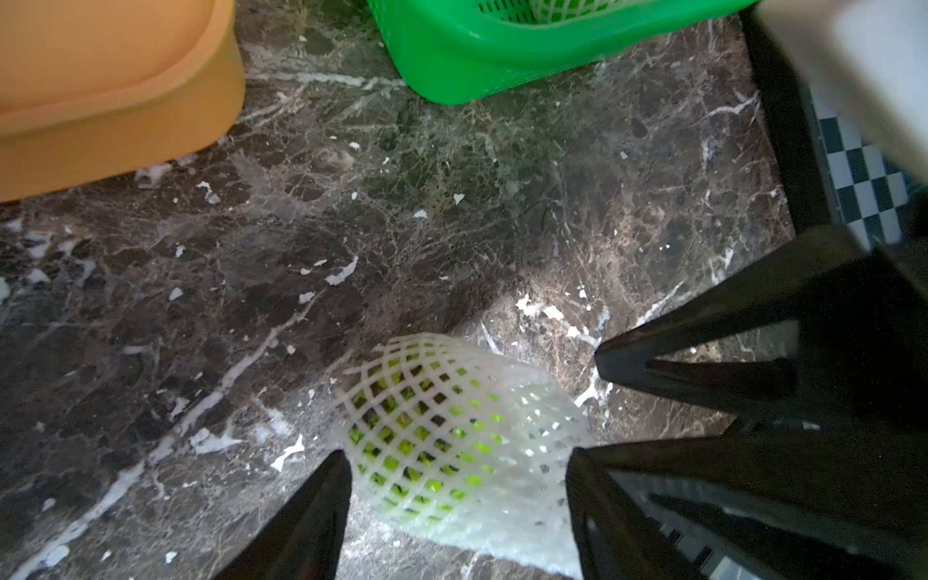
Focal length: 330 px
Taken left-right from the claw, the green basket at <465, 49> is located 0.4cm right.
The gripper's remaining advance to be level with the green basket at <465, 49> is 8.2cm.
According to the wrist camera, the green basket at <465, 49> sits relative to the claw's center line at 10.5cm up.
